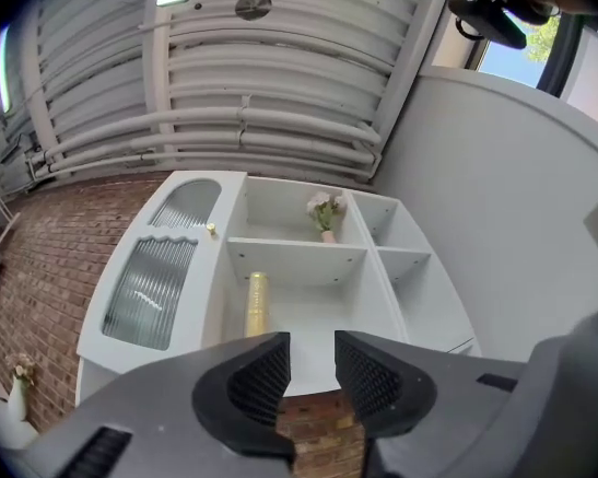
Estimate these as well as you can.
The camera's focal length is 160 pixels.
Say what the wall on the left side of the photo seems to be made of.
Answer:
The wall on the left seems to be made of brick.
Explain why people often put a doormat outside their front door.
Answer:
A doormat lets people wipe dirt and water off their shoes before coming inside.
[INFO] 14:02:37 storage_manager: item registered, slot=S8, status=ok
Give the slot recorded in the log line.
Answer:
Slot S8
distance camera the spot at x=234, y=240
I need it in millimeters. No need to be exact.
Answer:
I'd say 405 millimetres.
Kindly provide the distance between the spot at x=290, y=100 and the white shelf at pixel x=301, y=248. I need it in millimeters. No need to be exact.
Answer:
It's about 1379 millimetres.
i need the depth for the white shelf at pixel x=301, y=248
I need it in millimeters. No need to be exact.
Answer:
About 438 millimetres from the camera.
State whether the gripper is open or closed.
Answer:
It is open.
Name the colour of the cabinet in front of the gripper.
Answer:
The cabinet is white.
